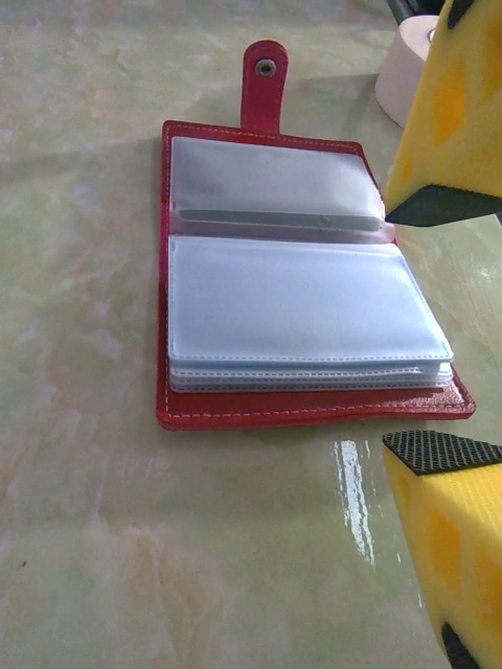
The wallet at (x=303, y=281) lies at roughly 147 millimetres from the camera.
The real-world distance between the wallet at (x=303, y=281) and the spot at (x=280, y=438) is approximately 56 millimetres.
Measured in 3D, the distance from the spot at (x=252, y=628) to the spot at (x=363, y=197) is 167 millimetres.
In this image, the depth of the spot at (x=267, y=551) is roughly 109 millimetres.
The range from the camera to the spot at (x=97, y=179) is 181 millimetres.
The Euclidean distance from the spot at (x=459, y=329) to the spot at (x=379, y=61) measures 255 millimetres.
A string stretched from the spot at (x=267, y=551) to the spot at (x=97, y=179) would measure 163 millimetres.
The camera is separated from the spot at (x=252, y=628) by 98 millimetres.
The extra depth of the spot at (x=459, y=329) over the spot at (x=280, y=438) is 39 millimetres.
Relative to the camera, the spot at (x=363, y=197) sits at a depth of 185 millimetres.
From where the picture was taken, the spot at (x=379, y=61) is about 312 millimetres away.
